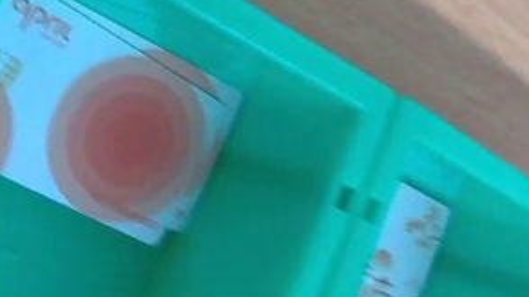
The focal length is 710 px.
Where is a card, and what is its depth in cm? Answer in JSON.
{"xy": [67, 102], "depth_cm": 22.5}
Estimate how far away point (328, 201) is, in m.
0.199
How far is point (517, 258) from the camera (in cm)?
28.6
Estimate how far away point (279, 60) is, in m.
0.190
